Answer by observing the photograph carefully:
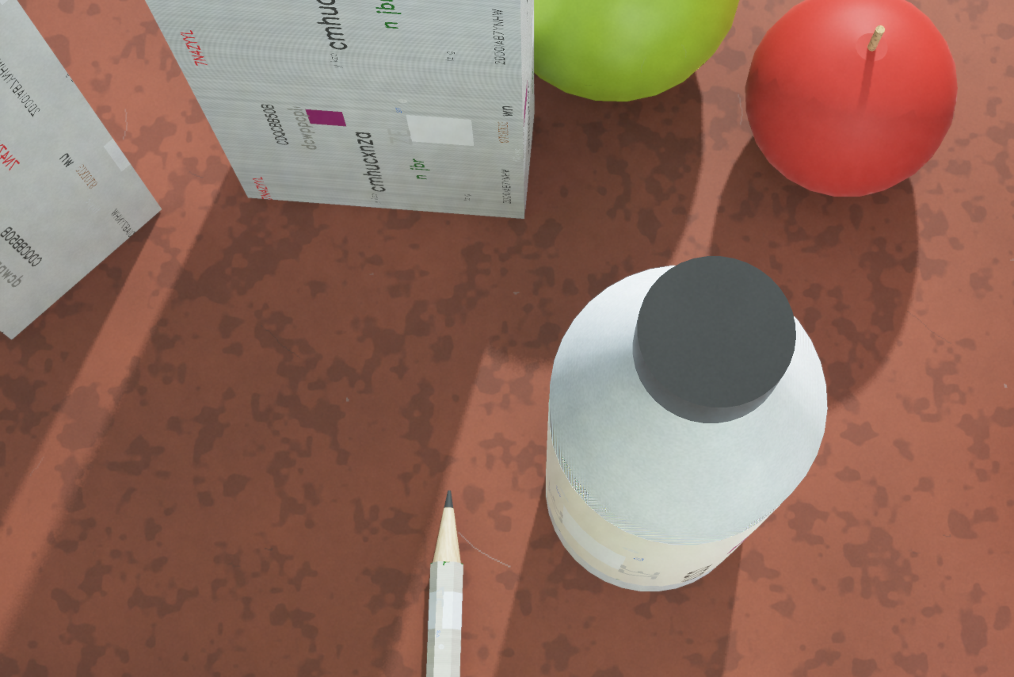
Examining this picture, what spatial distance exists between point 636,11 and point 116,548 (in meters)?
0.223

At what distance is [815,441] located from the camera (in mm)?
300

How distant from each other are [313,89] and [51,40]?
14.7cm

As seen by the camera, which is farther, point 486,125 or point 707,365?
point 486,125

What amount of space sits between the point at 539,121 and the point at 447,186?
0.049 m

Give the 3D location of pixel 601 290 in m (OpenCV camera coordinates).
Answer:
(0.030, -0.015, 0.435)

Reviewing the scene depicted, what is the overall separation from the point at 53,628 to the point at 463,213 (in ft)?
0.586

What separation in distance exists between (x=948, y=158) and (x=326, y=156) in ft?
0.661

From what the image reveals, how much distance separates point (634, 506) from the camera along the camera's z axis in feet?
0.969

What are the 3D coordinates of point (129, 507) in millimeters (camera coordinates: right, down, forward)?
(-115, 52, 418)

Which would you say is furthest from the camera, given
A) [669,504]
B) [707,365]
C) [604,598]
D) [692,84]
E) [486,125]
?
[692,84]

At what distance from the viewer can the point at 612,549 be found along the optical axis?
1.140ft

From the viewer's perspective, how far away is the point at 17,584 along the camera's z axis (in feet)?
1.351

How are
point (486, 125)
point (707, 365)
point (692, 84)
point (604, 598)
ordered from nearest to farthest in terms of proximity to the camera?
point (707, 365) < point (486, 125) < point (604, 598) < point (692, 84)

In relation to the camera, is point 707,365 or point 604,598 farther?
point 604,598

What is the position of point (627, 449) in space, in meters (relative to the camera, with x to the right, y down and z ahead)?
(0.025, 0.023, 0.286)

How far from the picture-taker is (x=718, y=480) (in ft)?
0.936

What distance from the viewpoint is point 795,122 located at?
401 mm

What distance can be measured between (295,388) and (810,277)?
16.7 cm

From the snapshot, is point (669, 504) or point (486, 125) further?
point (486, 125)

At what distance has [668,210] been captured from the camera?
44.2 cm

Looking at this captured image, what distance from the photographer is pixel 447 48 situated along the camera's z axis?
0.337 m

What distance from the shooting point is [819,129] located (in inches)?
15.64
